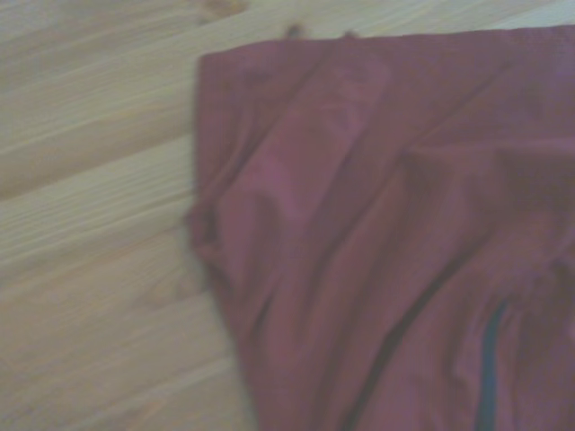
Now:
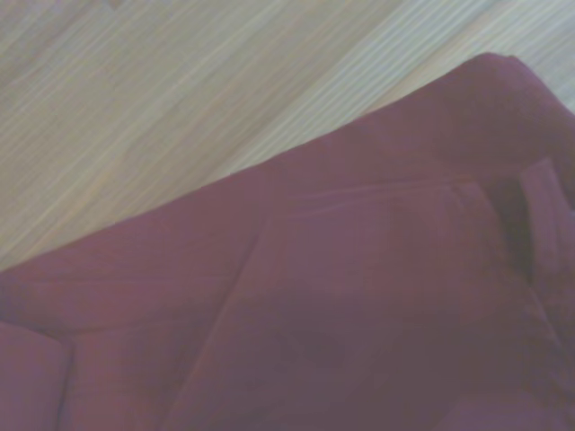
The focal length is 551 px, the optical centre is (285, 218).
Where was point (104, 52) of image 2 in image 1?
out of view
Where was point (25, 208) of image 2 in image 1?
[368, 19]
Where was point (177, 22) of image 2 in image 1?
out of view
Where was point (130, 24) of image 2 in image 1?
out of view
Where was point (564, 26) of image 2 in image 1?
out of view
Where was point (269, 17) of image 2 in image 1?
out of view
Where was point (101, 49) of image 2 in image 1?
out of view
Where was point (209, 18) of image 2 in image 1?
out of view
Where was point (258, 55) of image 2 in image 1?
out of view
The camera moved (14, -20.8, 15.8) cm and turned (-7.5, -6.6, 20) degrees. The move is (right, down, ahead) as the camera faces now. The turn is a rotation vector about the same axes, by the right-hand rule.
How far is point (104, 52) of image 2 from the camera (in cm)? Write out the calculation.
In image 1: out of view, so can't triangulate
Estimated depth ≈ 21.2 cm
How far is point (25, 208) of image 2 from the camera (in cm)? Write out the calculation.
In image 1: (368, 19)
Lens distortion: small
With the camera's turn undone = (368, 19) rotated by (7.5, 6.6, -20) degrees = (347, -100)
Parallax in x = 347 - 25 = 322 px
Pixels from centre = 347 - 285 = 62 px
Depth = (focal length * move right - pixels from centre * move ahead) / parallax = (551 * 14 - 62 * 15.8) / 322 = (7714 - 979.6) / 322 = 6734.4 / 322 = 20.9 cm
